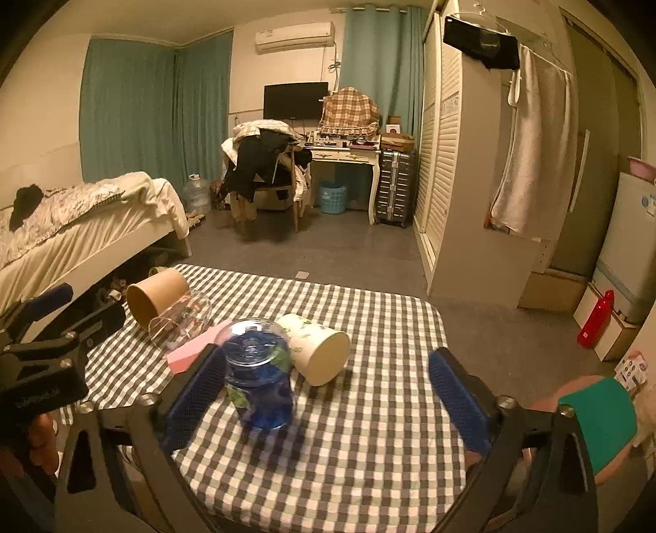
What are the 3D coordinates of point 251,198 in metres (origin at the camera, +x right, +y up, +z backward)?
(-0.572, 0.575, -1.780)

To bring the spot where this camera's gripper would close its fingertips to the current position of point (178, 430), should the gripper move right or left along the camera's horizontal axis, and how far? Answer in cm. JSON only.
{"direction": "left", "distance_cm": 5.2}

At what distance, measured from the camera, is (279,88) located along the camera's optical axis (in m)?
2.13

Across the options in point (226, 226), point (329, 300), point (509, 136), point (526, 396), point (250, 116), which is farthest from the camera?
point (250, 116)

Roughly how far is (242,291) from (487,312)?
1290 mm

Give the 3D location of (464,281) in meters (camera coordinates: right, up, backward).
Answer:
(0.719, -0.032, -1.201)

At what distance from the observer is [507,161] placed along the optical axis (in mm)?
854

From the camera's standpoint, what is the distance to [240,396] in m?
0.19

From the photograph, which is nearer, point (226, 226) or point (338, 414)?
point (338, 414)

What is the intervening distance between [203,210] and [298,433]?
272.7cm

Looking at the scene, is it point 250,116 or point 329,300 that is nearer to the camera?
point 329,300

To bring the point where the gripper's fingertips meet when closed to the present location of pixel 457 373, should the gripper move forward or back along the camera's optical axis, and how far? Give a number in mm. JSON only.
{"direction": "back", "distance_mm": 44}

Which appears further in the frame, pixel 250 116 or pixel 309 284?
pixel 250 116

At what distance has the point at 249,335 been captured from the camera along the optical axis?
0.674ft

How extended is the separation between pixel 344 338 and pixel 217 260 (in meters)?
1.53

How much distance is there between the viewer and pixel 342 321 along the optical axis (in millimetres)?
378

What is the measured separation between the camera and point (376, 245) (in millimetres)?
1871

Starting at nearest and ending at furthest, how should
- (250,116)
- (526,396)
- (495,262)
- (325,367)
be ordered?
1. (325,367)
2. (526,396)
3. (495,262)
4. (250,116)

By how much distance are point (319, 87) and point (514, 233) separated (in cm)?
226.2

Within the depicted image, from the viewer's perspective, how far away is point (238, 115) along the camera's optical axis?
244.0cm

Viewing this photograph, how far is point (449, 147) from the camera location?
1225mm

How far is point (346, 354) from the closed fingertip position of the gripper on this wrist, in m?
0.17

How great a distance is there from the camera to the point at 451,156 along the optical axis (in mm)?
1189

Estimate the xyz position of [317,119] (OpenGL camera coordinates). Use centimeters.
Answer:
(-11.3, 160.0, -224.6)

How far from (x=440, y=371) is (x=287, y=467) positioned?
0.19m

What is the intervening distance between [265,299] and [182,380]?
34.5 centimetres

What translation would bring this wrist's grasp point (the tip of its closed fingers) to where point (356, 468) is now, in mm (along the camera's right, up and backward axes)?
(26, -146, -57)
